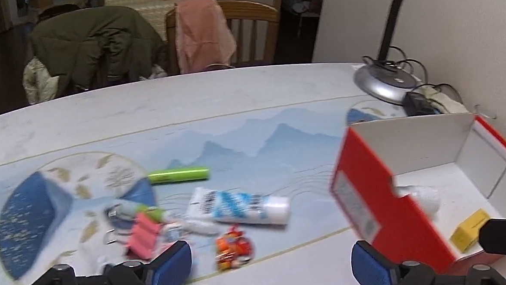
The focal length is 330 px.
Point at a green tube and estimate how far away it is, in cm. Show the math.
Pixel: (180, 174)
Endpoints: (148, 178), (209, 172)
Span in pixels = √((209 - 148)² + (178 - 172)²) = 61 px
Physical span ≈ 8.5 cm
Distance = focal length × physical span / span in pixels = 330 × 8.5 / 61 = 46.0 cm
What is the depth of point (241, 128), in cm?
54.7
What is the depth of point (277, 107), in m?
0.609
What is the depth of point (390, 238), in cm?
33.6
